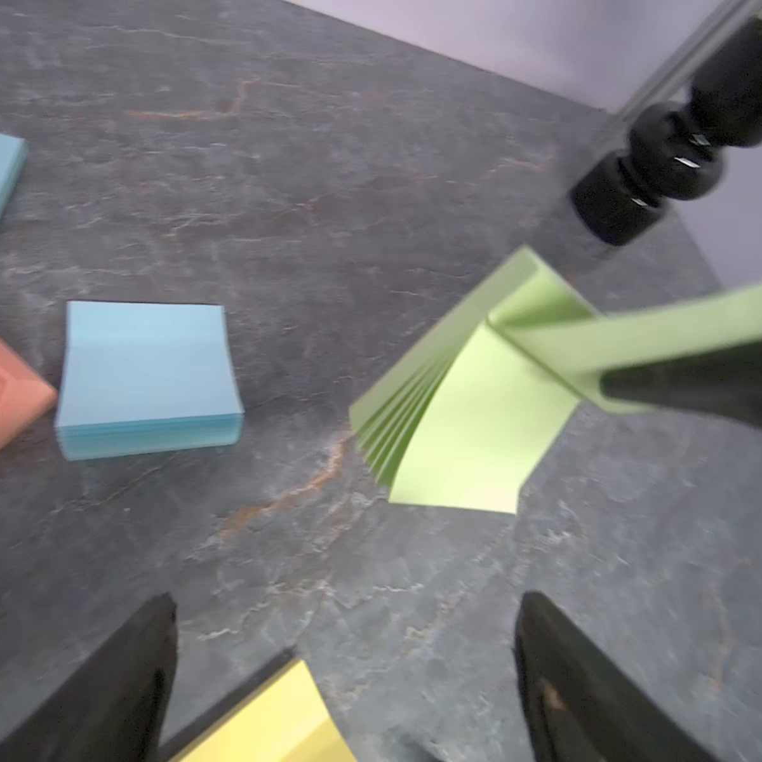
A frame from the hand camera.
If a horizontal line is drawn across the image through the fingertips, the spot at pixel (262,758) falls below it.
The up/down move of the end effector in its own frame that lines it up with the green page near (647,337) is 2.0 inches up.
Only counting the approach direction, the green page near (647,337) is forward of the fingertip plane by 1.3 inches.
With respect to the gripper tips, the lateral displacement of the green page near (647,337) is 2.9 inches to the right.
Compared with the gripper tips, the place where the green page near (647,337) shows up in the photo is higher.
